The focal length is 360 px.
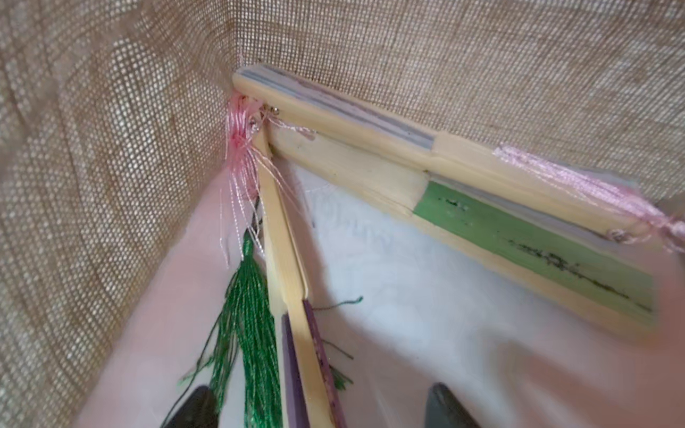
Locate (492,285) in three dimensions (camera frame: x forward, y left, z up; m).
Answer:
(0.187, -0.075, -0.033)

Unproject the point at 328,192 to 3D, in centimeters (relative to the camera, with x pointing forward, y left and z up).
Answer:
(20.7, 0.9, 1.2)

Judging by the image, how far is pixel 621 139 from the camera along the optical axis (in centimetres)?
20.9

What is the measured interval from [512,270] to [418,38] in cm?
12.5

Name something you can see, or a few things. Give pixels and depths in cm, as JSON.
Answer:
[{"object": "green tassel", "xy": [256, 347], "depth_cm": 15.9}]

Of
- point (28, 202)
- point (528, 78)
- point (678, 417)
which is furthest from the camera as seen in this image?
point (528, 78)

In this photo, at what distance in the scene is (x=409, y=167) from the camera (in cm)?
20.0

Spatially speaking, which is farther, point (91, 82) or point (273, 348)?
point (273, 348)

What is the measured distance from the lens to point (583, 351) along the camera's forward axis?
175 millimetres

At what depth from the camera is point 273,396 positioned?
15.1 cm

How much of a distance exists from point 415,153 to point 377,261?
0.182 ft

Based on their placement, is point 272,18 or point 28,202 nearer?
point 28,202

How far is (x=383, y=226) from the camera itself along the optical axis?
0.652 ft

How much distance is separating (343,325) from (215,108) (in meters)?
0.127

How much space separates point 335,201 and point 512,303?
101mm

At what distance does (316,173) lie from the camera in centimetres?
21.0

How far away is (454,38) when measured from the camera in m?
0.194

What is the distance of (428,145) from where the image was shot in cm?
18.8
